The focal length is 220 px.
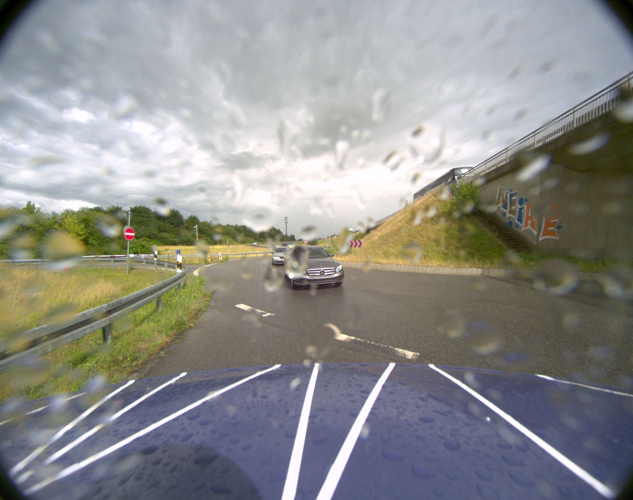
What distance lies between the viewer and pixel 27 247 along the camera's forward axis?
96.9 feet

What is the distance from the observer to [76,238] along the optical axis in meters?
33.5

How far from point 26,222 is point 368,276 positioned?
46489mm

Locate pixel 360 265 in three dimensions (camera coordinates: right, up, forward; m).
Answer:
(2.55, -0.77, 13.26)

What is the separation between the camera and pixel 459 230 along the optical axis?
15293 millimetres

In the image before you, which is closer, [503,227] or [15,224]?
[503,227]

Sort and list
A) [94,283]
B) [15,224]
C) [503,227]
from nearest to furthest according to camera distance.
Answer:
[94,283] < [503,227] < [15,224]

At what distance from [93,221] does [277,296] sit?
144 feet

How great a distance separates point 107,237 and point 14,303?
38020 millimetres

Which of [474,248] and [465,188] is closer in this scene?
[474,248]

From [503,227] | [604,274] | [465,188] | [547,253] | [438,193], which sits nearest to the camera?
[604,274]

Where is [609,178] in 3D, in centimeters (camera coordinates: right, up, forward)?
(1571, 396, 1194)

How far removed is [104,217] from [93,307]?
139ft

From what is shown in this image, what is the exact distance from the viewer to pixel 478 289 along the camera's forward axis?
7.24 meters

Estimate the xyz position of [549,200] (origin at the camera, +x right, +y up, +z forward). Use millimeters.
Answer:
(12920, 2890, 12406)

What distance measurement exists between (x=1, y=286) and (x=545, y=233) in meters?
28.3

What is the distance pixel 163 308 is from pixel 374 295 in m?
5.94

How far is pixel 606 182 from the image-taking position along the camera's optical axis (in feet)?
39.3

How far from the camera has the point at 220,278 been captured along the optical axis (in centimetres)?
1158

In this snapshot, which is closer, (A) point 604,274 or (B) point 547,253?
(A) point 604,274

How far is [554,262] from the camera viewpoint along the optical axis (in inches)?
431

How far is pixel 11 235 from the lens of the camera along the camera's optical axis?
1160 inches

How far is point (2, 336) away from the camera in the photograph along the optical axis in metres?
4.75
